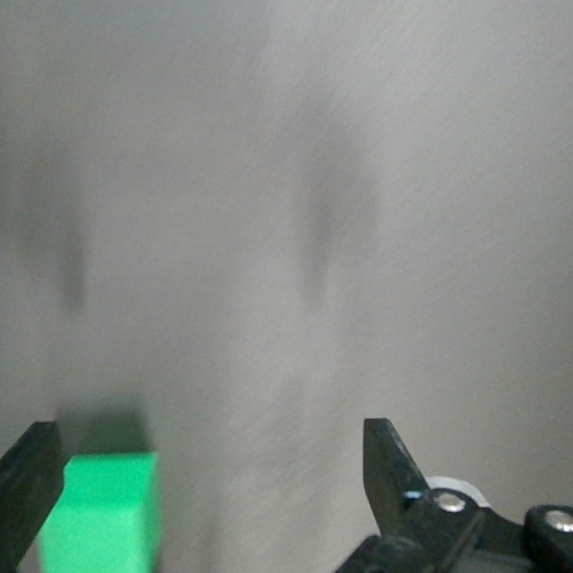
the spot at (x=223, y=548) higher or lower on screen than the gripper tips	lower
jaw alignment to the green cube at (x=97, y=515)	1.6 inches to the left; 1.0 inches down
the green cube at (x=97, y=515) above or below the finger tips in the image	below
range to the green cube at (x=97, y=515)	6.9 inches
